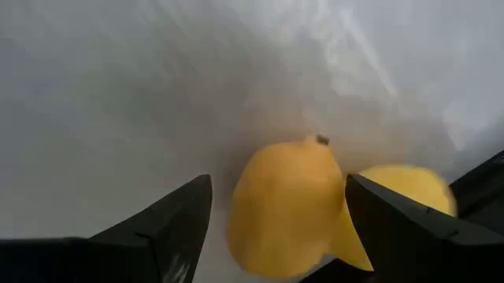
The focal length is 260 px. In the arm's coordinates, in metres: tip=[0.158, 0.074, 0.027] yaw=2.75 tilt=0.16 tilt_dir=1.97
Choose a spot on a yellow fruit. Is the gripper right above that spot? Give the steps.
Yellow fruit: at (287, 208)
Going straight down, the gripper lands at: (278, 186)
Gap right in the image ≈ 0.003 m
Gap up in the image ≈ -0.008 m
Image right, in the arm's axes = (cos(yaw), sin(yaw)) = (cos(2.75), sin(2.75)) = (-0.924, 0.382)
Image up, in the arm's axes = (-sin(yaw), cos(yaw)) = (-0.382, -0.924)
Move = gap right × image right + gap up × image up = 0.003 × (-0.924, 0.382) + (-0.008) × (-0.382, -0.924) = (0.000, 0.009) m
Goal = tip + move = (0.158, 0.074) + (0.000, 0.009) = (0.158, 0.083) m
Length of the move = √(0.000² + 0.009²) = 0.009 m
Lined up (within 0.02 m)? 0.009 < 0.02, so yes
